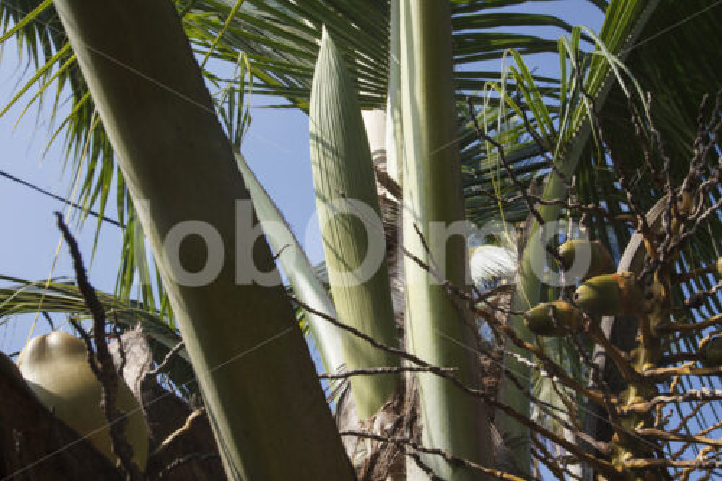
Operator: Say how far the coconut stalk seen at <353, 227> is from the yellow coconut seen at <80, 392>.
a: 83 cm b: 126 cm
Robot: a
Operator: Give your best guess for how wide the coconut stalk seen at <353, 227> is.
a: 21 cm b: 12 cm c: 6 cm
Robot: b
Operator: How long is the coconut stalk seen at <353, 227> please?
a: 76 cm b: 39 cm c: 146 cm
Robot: a
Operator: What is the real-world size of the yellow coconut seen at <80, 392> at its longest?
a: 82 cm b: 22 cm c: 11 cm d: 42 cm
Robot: b
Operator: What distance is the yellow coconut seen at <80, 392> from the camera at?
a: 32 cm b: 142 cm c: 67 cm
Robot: b
